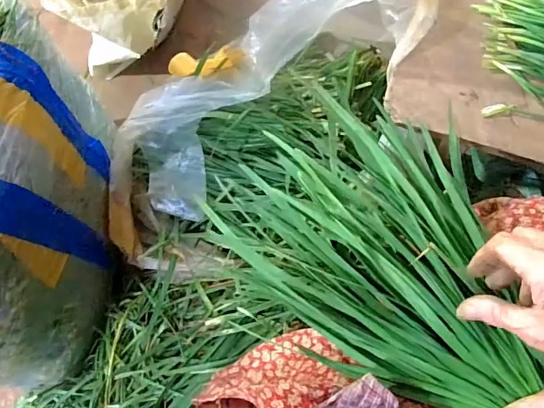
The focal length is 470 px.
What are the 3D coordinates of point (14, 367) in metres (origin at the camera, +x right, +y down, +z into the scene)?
(-0.397, 0.233, 0.592)

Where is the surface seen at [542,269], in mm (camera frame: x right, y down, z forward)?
(164, 38, 246)

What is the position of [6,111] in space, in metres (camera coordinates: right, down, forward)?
(-0.317, -0.113, 0.479)

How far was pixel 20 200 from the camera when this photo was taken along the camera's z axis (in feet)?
1.645

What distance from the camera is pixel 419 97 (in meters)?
0.474

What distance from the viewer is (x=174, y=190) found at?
69.7 centimetres

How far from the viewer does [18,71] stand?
50.3 cm

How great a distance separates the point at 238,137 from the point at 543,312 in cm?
52.5

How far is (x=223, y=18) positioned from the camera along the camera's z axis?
3.551 ft

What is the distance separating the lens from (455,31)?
0.490 meters

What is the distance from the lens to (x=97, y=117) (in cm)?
75.6

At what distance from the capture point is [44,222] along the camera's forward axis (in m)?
0.555

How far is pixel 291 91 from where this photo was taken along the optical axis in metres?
0.721

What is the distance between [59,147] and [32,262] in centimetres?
16.4
